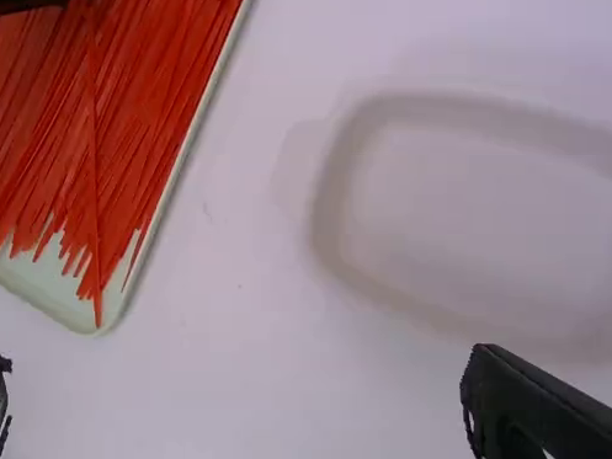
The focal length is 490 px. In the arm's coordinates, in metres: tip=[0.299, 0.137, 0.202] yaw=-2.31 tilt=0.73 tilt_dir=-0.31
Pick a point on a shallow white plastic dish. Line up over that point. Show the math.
Shallow white plastic dish: pixel (40, 284)
Where the gripper would land: (368, 319)
Gap right in the image ~ -0.267 m
Gap up in the image ~ 0.027 m
Image right, in the arm's axes = (cos(yaw), sin(yaw)) = (cos(-2.31), sin(-2.31)) = (-0.674, -0.739)
Image up, in the arm's axes = (-sin(yaw), cos(yaw)) = (0.739, -0.674)
Move = gap right * image right + gap up * image up = -0.267 * (-0.674, -0.739) + 0.027 * (0.739, -0.674) = (0.200, 0.179) m
Goal = tip + move = (0.299, 0.137) + (0.200, 0.179) = (0.499, 0.316) m
Distance to move = sqrt(0.200**2 + 0.179**2) = 0.268 m
Lined up before the move (within 0.02 m)? 0.268 >= 0.02, so no
